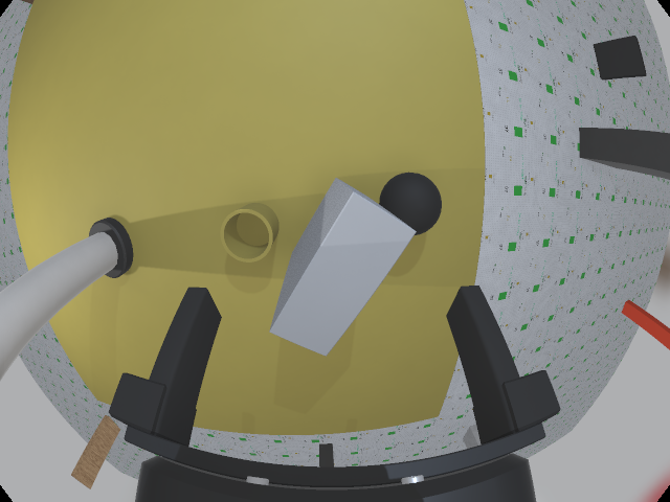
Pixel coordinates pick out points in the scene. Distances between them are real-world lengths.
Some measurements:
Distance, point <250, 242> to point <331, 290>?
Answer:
about 6.9 inches
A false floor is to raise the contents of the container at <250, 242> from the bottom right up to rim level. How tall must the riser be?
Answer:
about 1.6 inches
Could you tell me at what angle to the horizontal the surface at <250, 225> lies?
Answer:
about 0 degrees
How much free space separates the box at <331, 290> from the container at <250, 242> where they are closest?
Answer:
about 1.0 inches
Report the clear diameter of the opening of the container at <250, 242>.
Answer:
about 1.9 inches
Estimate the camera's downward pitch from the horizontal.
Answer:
about 70 degrees
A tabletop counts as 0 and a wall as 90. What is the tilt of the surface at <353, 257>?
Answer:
about 0 degrees
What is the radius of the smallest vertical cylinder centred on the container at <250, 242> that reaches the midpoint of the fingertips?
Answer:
about 3.2 inches
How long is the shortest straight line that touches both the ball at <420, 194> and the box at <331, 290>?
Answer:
about 0.3 inches
